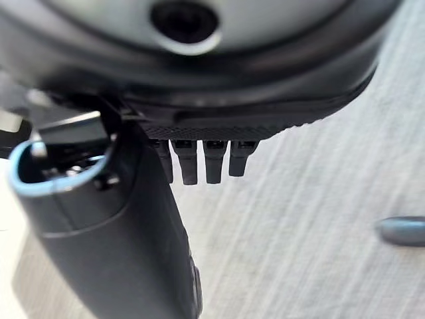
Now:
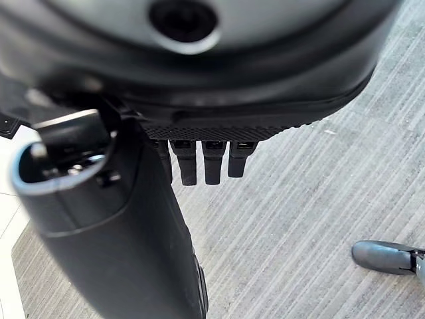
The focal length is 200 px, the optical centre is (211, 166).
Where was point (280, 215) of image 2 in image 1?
[277, 200]
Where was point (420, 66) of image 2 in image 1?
hidden
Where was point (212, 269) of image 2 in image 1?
[219, 265]
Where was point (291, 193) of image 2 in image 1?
[284, 176]
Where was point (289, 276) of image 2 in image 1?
[296, 256]
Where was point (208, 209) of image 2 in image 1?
[206, 207]
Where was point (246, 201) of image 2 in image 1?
[241, 193]
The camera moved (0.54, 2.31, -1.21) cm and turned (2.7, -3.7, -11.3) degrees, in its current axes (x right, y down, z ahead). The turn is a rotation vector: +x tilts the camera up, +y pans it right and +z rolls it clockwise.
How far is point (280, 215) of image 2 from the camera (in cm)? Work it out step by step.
In image 1: (277, 200)
Lens distortion: small
With the camera's turn undone = (277, 200) rotated by (-2.7, 3.7, 11.3) degrees = (283, 225)
Shift in y = 225 − 215 = 10 px
Pixels from centre = 225 − 166 = 59 px
Depth = (focal length × move down − pixels from centre × move ahead) / shift = (200 × 2.31 − 59 × (-1.21)) / 10 = (462 − (-71.39)) / 10 = 533.39 / 10 = 53.3 cm
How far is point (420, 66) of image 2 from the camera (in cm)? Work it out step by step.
In image 1: hidden, so can't triangulate
Estimated depth ≈ 47.5 cm
